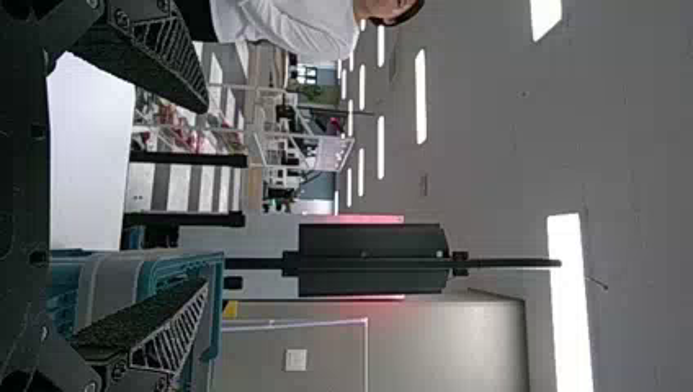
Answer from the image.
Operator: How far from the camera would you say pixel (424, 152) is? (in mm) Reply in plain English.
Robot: The z-distance from the camera to pixel (424, 152) is 4307 mm.
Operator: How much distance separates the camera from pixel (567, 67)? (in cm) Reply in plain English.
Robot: Seen from the camera, pixel (567, 67) lies at a depth of 211.0 cm.
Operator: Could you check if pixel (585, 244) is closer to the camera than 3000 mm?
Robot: yes
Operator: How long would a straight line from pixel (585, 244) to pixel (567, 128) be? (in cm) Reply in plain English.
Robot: The Euclidean distance from pixel (585, 244) to pixel (567, 128) measures 68.7 cm.
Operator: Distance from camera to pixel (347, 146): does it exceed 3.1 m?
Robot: no
